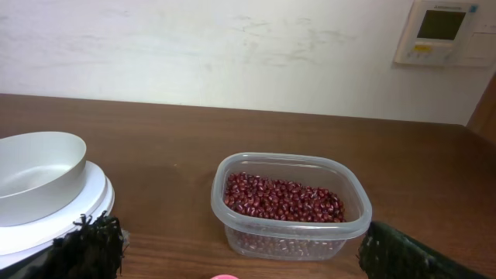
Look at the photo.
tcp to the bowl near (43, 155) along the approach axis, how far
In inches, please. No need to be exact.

8 in

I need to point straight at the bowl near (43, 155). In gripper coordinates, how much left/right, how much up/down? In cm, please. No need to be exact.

Left: 25 cm, then down: 8 cm

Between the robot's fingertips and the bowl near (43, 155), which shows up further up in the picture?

The bowl near (43, 155)

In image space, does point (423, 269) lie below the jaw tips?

Yes

